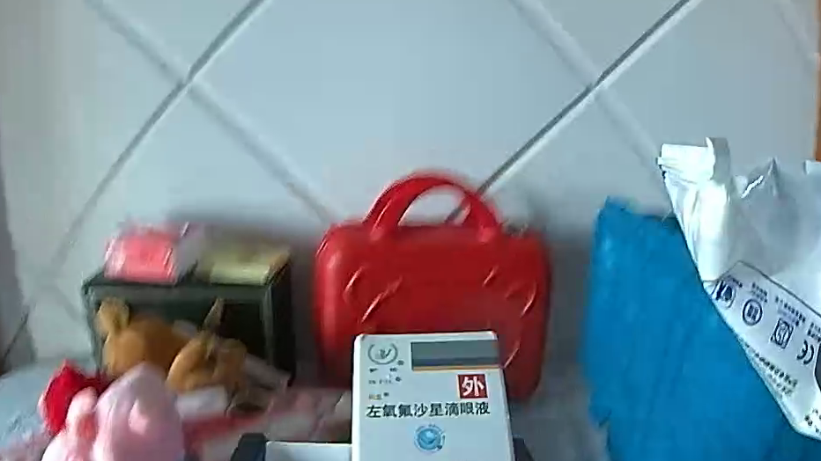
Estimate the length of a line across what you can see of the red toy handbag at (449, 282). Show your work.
Actual size ≈ 28.3 cm
Opposite edges: (313, 270), (549, 292)
Apparent size = √((549 - 313)² + (292 - 270)²) = 237 px
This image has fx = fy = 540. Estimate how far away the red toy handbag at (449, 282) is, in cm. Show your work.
Depth = focal length × actual size / apparent size = 540 × 28.3 / 237 = 64.5 cm
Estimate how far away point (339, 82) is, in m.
0.691
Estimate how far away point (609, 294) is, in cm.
51.3
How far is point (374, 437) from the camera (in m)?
0.109
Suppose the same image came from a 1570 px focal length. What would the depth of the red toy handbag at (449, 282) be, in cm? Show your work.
Depth = focal length × actual size / apparent size = 1570 × 28.3 / 237 = 187.5 cm
